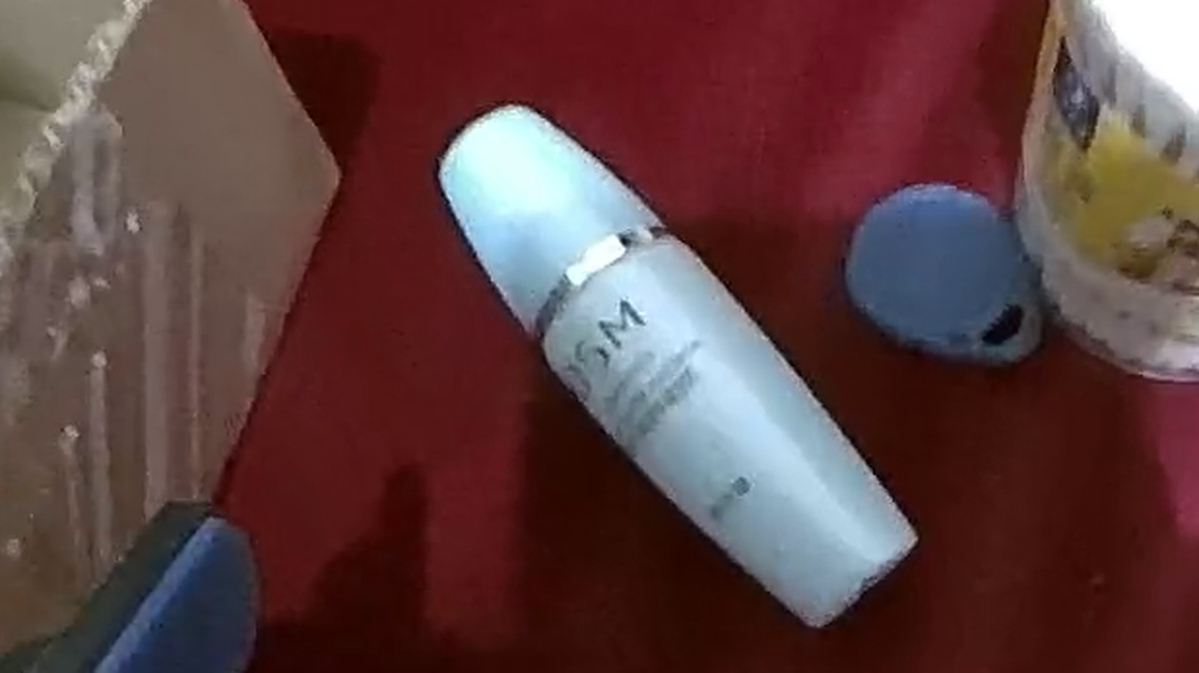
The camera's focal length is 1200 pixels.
**Suppose the small round blue tag @ [938, 284] gets flicked horizontally so it leaves the picture as soon as possible. Does it go left or right?
(1) right (2) left**
1

**If you trim the photo inward from its right edge, which gets cut off first, the pale blue plastic bottle @ [676, 367] or the small round blue tag @ [938, 284]?
(1) the small round blue tag (2) the pale blue plastic bottle**
1

